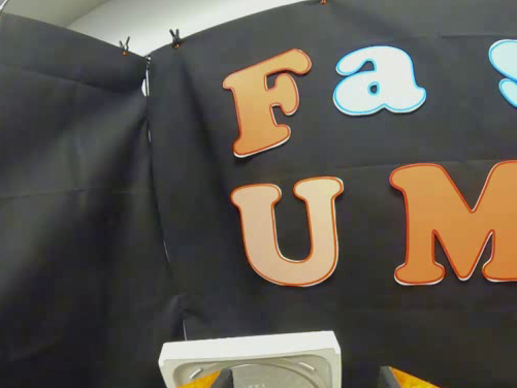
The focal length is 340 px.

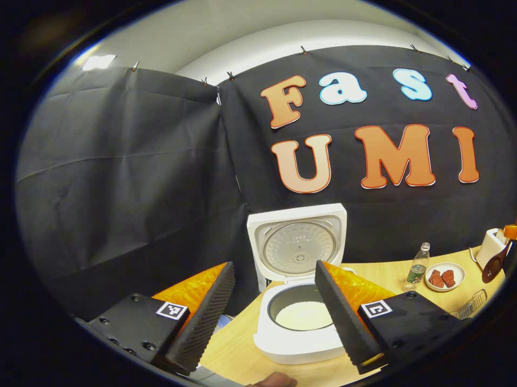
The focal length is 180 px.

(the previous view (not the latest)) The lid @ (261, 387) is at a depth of 14 inches.
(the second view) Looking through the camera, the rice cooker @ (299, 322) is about 14 inches away.
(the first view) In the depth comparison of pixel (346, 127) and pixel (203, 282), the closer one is pixel (346, 127).
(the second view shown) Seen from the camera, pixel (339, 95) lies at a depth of 24 inches.
